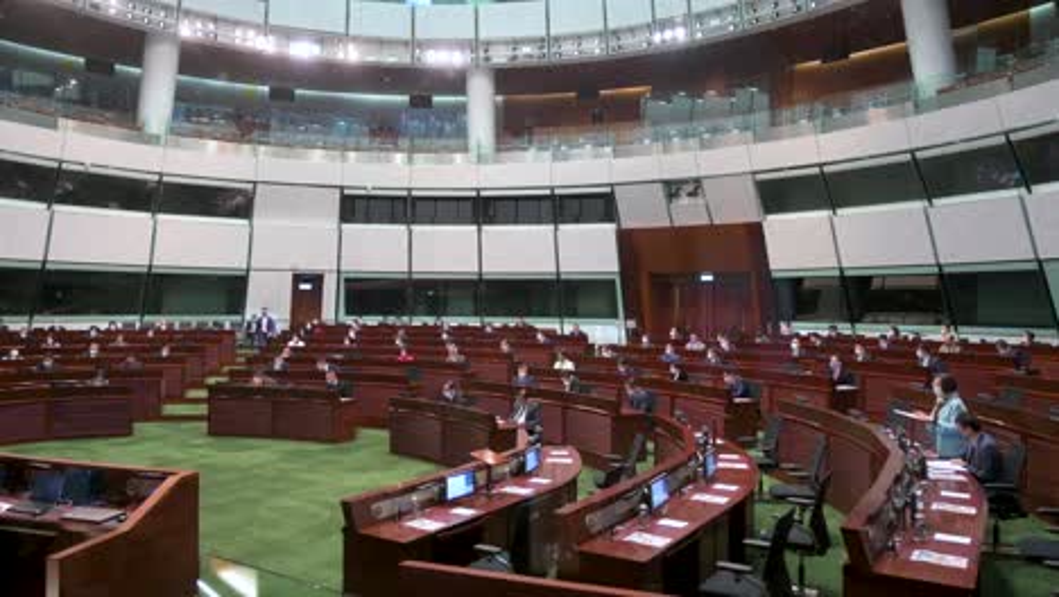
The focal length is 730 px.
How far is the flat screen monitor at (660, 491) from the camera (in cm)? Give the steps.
Opposite edges: (658, 476), (660, 508)
Physical size ≈ 26.9 cm
Apparent size = √((660 − 658)² + (508 − 476)²) = 32 px
Distance from the camera = focal length × physical size ÷ apparent size = 730 × 26.9 ÷ 32 = 613.7 cm
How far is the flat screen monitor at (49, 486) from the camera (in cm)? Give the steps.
Opposite edges: (30, 486), (64, 486)
Physical size ≈ 28.6 cm
Apparent size = 64 − 30 = 34 px
Distance from the camera = focal length × physical size ÷ apparent size = 730 × 28.6 ÷ 34 = 614.1 cm
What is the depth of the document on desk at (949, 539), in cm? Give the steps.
Opposite edges: (932, 535), (971, 541)
Physical size ≈ 26.4 cm
Apparent size = √((971 − 932)² + (541 − 535)²) = 39 px
Distance from the camera = focal length × physical size ÷ apparent size = 730 × 26.4 ÷ 39 = 494.2 cm
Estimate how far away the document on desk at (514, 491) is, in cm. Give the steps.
Opposite edges: (500, 488), (534, 493)
Physical size ≈ 32.4 cm
Apparent size = √((534 − 500)² + (493 − 488)²) = 34 px
Distance from the camera = focal length × physical size ÷ apparent size = 730 × 32.4 ÷ 34 = 695.6 cm
